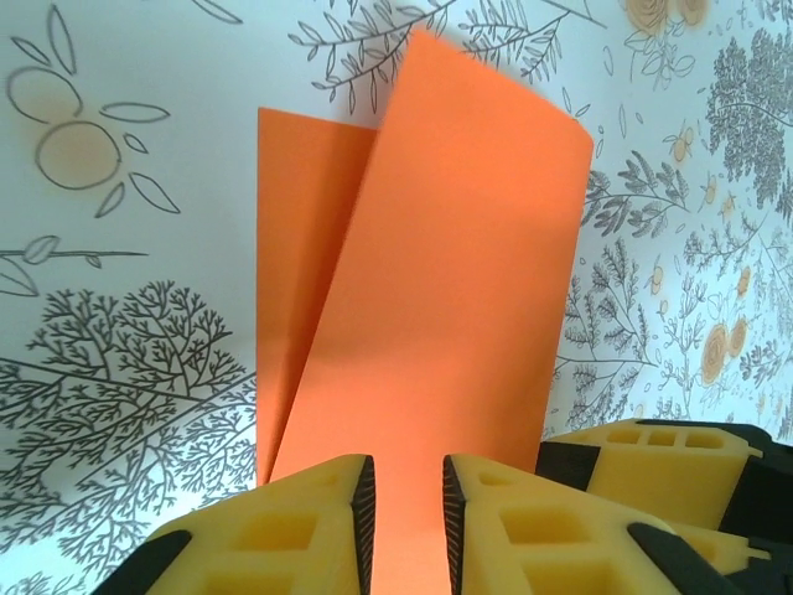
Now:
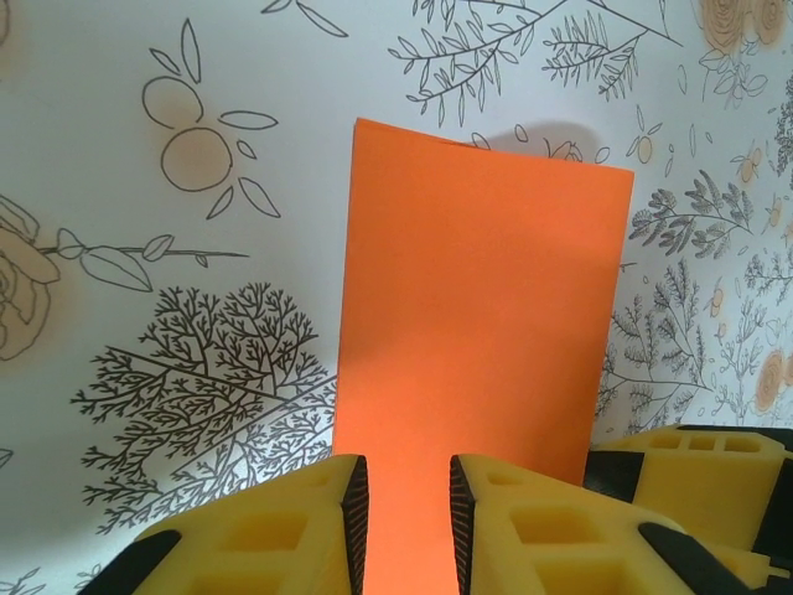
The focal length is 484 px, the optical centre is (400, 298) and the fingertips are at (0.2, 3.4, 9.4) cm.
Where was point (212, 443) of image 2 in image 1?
[121, 449]
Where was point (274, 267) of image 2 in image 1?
[177, 264]
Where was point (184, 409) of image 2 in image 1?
[85, 416]
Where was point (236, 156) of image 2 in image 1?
[124, 151]
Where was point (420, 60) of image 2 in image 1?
[325, 45]
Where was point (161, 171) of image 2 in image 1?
[38, 169]
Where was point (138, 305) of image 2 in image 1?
[22, 311]
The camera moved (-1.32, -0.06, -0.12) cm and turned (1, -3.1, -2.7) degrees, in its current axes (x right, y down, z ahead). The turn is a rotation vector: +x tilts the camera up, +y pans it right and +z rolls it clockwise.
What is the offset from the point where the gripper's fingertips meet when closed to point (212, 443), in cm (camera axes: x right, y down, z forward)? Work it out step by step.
Match in image 1: (121, 449)
Lens distortion: small
Without the rotation = (121, 449) rotated by (-1, 3.1, 2.7) degrees = (147, 441)
Disparity in x = 147 - 212 = -65 px
Pixels from centre = 147 - 400 = -253 px
Depth = (focal length * move right - pixels from centre * move ahead) / disparity = (484 * (-1.32) - (-253) * (-0.12)) / (-65) = (-638.88 - 30.36) / (-65) = -669.24 / (-65) = 10.3 cm
Right of the camera = (x - centre x) * depth / focal length = (212 - 400) * 10.3 / 484 = -4.0 cm
Down from the camera = (y - centre y) * depth / focal length = (443 - 298) * 10.3 / 484 = 3.1 cm
Offset = (right, down, depth) - fingertips = (-4.0, 3.1, 10.3) - (0.2, 3.4, 9.4) = (-4.2, -0.3, 0.9) cm
If I closed now, would that point be between the fingertips? maybe
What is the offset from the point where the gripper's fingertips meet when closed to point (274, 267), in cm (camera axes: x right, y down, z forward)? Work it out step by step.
Match in image 1: (177, 264)
Lens distortion: small
Without the rotation = (177, 264) rotated by (-1, 3.1, 2.7) degrees = (210, 264)
Disparity in x = 210 - 274 = -64 px
Pixels from centre = 210 - 400 = -190 px
Depth = (focal length * move right - pixels from centre * move ahead) / disparity = (484 * (-1.32) - (-190) * (-0.12)) / (-64) = (-638.88 - 22.8) / (-64) = -661.68 / (-64) = 10.3 cm
Right of the camera = (x - centre x) * depth / focal length = (274 - 400) * 10.3 / 484 = -2.7 cm
Down from the camera = (y - centre y) * depth / focal length = (267 - 298) * 10.3 / 484 = -0.7 cm
Offset = (right, down, depth) - fingertips = (-2.7, -0.7, 10.3) - (0.2, 3.4, 9.4) = (-2.9, -4.1, 0.9) cm
If I closed now, would that point be between the fingertips? no
